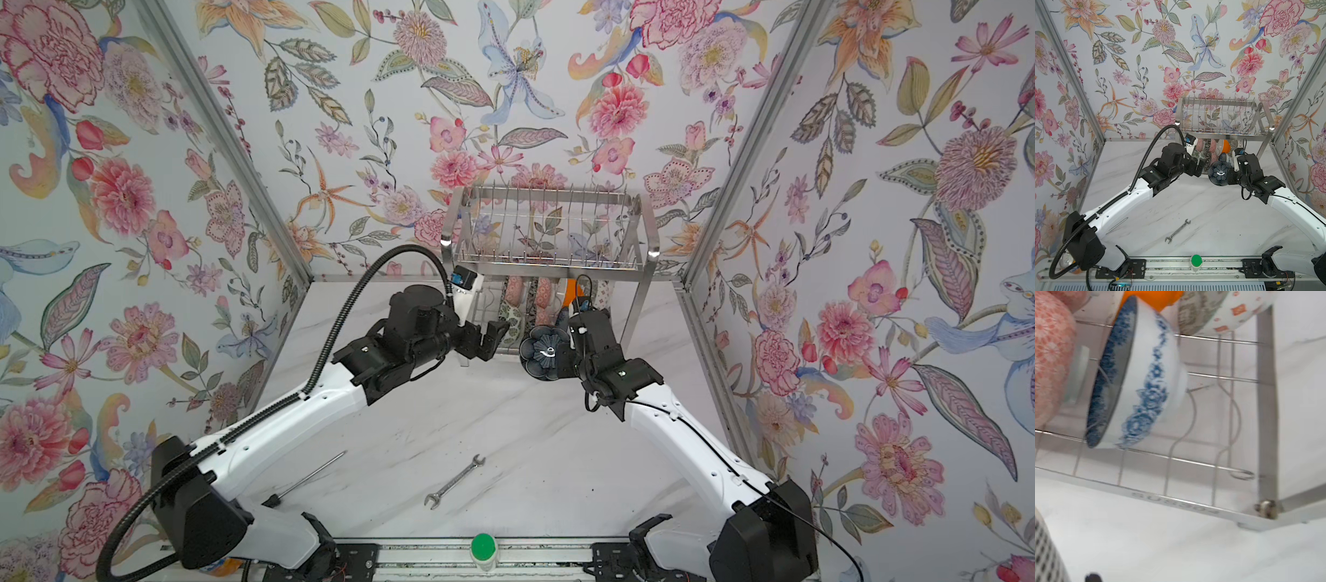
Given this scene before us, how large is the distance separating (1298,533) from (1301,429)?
9.5 cm

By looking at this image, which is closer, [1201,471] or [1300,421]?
[1201,471]

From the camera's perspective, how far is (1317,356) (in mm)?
404

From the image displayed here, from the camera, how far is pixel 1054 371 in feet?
0.66

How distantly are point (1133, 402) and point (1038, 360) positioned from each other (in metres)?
0.07

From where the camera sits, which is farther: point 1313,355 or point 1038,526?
point 1313,355

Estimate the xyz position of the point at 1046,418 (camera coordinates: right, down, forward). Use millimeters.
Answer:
(-103, -13, 225)

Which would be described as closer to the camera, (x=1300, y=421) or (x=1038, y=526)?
(x=1038, y=526)

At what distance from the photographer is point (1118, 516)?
0.960 ft

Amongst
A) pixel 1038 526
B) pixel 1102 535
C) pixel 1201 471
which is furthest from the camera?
pixel 1201 471

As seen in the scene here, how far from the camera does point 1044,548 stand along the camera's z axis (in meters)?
0.07

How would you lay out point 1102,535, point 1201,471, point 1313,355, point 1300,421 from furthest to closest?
1. point 1313,355
2. point 1300,421
3. point 1201,471
4. point 1102,535

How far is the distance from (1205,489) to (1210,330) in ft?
0.45

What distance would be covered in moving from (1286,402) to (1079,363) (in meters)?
0.23

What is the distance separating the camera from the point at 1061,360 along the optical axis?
0.20m

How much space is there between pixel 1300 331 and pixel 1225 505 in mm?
212

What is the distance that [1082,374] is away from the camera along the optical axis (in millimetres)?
230

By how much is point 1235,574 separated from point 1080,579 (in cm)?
13.4

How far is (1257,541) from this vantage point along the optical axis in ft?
1.05

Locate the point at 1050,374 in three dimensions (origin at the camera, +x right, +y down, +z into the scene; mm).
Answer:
(-89, -40, 199)

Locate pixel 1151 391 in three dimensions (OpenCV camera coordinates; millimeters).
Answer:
(-21, -27, 208)

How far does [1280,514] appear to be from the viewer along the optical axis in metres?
0.26

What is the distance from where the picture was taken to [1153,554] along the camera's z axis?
291mm
